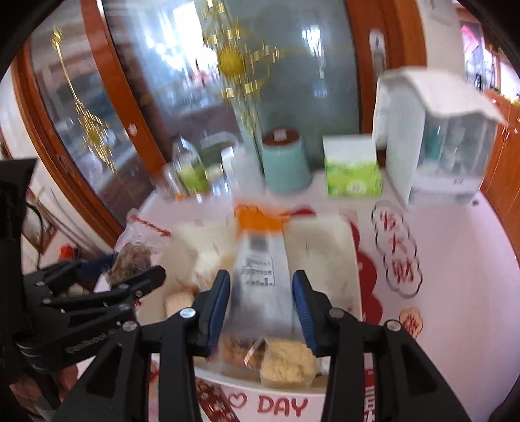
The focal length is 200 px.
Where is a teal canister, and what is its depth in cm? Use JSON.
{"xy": [286, 167], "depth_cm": 42.1}
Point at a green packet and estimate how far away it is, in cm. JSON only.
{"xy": [345, 180], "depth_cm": 38.8}
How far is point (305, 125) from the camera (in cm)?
45.7
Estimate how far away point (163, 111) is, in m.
0.45
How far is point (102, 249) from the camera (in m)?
1.18
